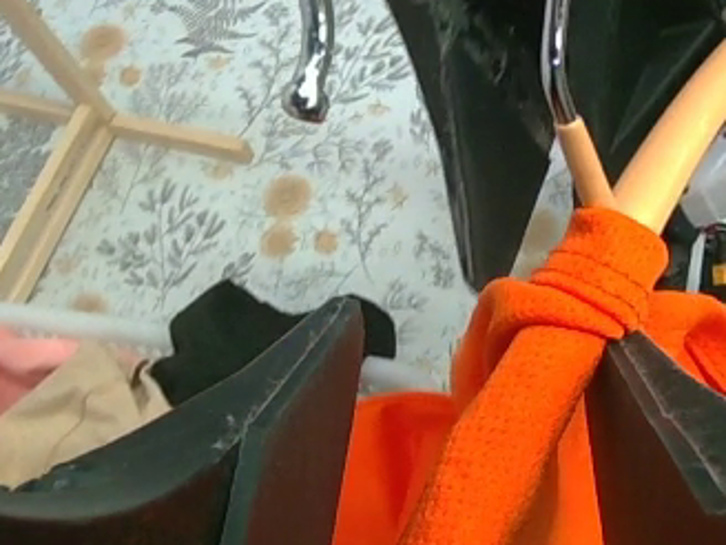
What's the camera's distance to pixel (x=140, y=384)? approximately 21.2 inches
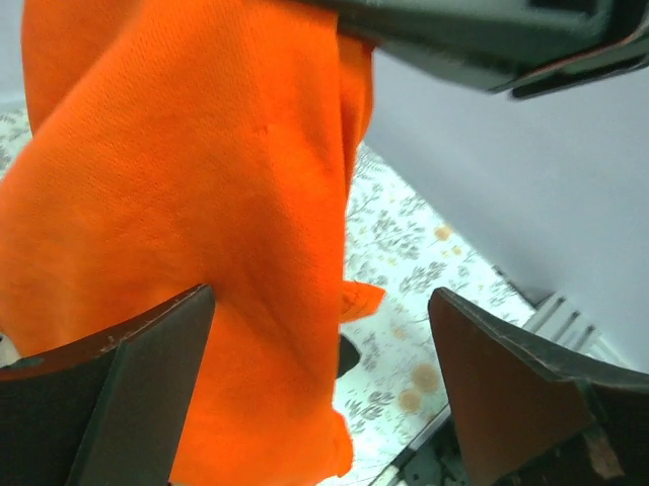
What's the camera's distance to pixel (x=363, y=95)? approximately 4.4 inches
